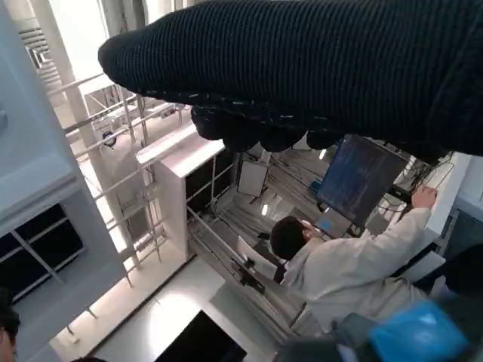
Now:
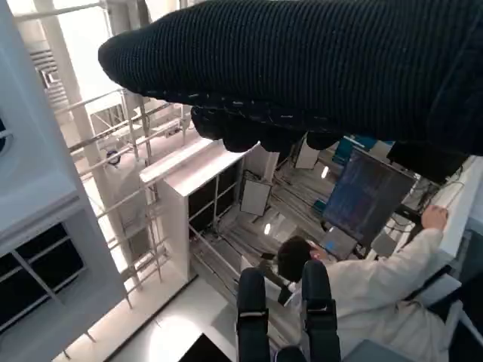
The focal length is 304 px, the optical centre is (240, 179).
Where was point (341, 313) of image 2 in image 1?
[330, 289]
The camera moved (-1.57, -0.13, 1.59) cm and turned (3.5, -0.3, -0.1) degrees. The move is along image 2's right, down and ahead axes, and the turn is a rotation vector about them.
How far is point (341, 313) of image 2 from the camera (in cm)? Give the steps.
Same point in image 1: (330, 289)
Lens distortion: small
Corrected for the turn = (330, 289) rotated by (-3.5, 0.3, 0.1) degrees = (334, 311)
Shift in x = 334 - 341 = -7 px, too small to triangulate
Depth ≈ 83.7 cm
